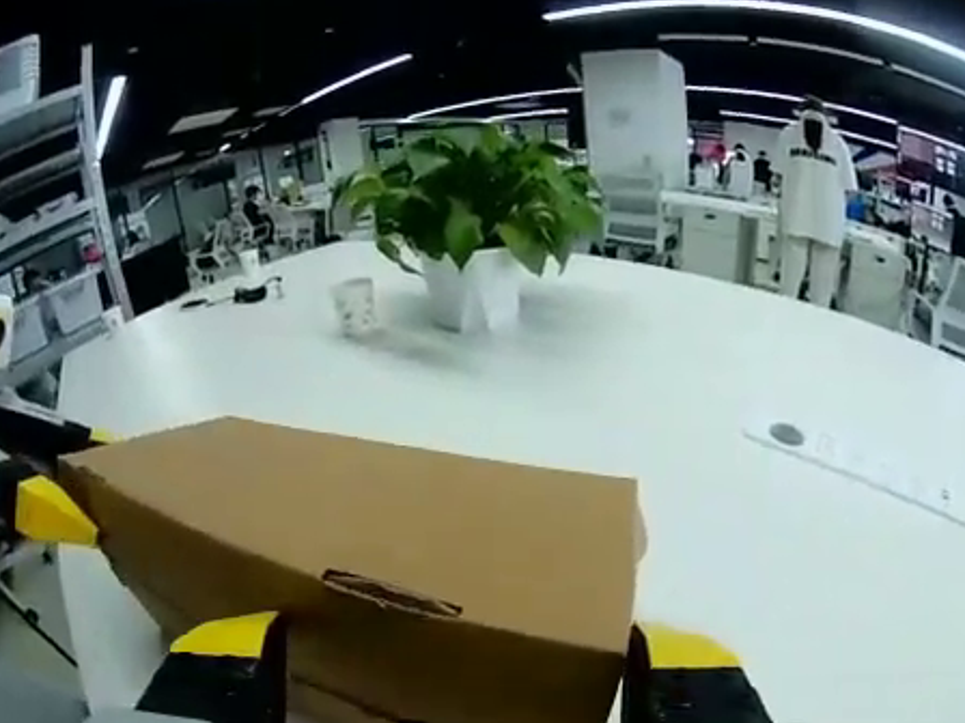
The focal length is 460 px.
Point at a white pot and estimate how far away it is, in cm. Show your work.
Position in the image: (474, 300)
Edges: (429, 299), (520, 285)
Size in pixels = sqrt((520 - 429)**2 + (299 - 285)**2) = 92 px
Actual size ~ 13.9 cm
Depth = focal length * actual size / size in pixels = 460 * 13.9 / 92 = 69.5 cm
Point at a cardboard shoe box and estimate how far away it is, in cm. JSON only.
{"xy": [455, 590], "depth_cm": 10.4}
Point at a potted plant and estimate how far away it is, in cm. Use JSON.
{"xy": [483, 209], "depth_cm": 55.1}
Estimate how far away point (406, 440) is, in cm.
44.2
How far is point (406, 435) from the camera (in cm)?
45.1
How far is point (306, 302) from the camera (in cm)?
94.0
